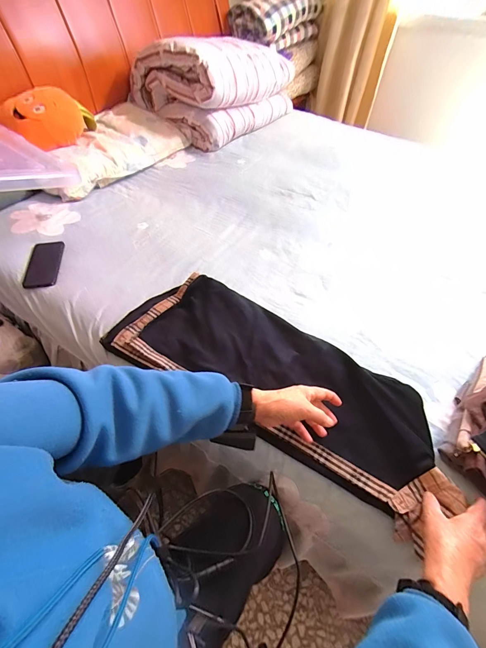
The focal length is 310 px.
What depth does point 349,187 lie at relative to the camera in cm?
116.8

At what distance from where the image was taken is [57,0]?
45.32 inches

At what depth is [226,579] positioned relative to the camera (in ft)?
1.39

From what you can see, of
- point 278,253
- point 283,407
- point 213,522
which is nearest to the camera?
point 283,407

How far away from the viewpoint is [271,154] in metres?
1.35

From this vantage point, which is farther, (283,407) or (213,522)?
(213,522)

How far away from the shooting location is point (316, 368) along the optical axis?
583 mm

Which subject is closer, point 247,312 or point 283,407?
point 283,407

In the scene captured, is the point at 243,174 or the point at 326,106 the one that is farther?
the point at 326,106

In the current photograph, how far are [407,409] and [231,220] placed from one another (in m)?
0.77

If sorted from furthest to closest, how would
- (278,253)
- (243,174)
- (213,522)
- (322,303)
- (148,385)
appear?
(243,174), (278,253), (322,303), (213,522), (148,385)

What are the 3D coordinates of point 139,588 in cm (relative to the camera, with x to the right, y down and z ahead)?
(-9.5, 24.4, 28.4)

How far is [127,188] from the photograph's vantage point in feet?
3.69

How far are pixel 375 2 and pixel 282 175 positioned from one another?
1.36 metres

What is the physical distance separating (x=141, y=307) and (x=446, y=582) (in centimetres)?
68.7

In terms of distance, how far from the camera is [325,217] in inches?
40.40

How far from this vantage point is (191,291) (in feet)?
2.44

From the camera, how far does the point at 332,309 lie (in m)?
0.76

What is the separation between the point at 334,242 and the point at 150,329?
0.61 m

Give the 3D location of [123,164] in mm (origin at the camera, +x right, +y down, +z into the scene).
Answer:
(-444, -595, 1146)

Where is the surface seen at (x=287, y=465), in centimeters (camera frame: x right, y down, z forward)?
(7.7, 24.5, 53.2)

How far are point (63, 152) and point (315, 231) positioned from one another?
89.7 cm

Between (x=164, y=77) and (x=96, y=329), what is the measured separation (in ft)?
3.94
